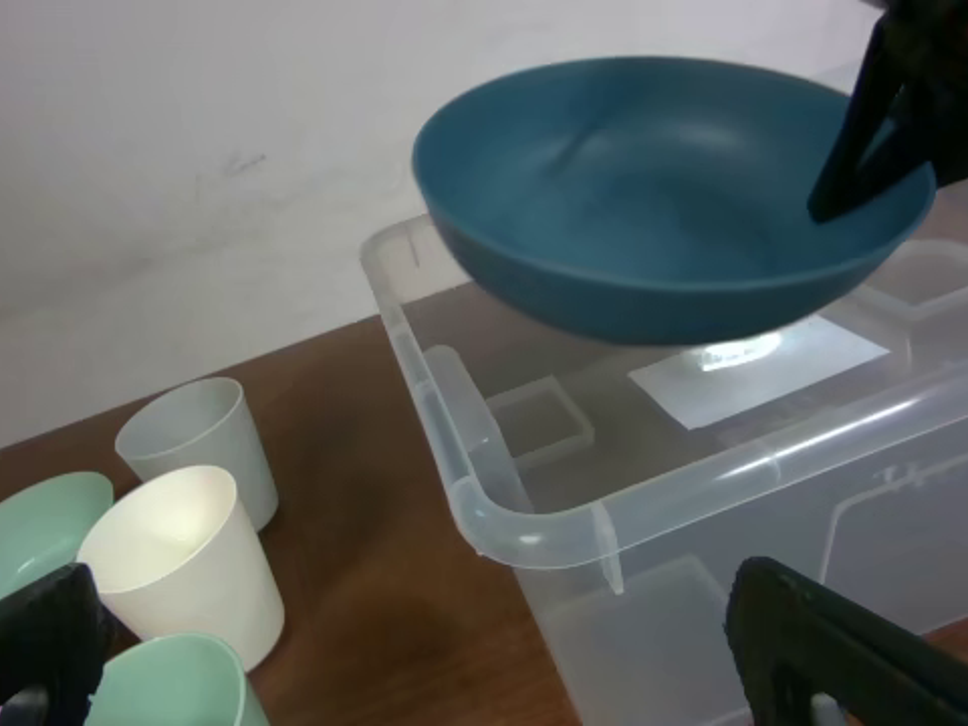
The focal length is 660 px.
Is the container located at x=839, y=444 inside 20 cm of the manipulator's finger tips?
Yes
